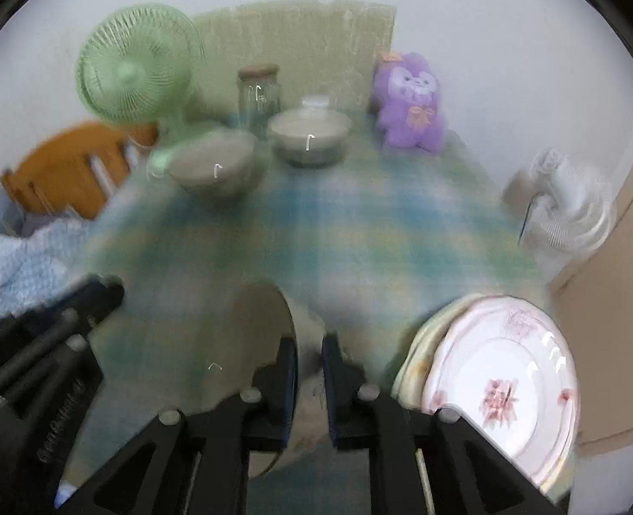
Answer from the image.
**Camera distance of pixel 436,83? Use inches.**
About 15.2 inches.

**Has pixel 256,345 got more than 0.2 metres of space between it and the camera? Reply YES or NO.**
NO.

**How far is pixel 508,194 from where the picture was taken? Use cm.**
About 65.3 centimetres.

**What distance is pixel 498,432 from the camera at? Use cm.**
About 14.0 centimetres.

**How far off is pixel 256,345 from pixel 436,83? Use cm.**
About 53.1 centimetres.

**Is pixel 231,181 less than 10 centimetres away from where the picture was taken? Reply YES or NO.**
NO.

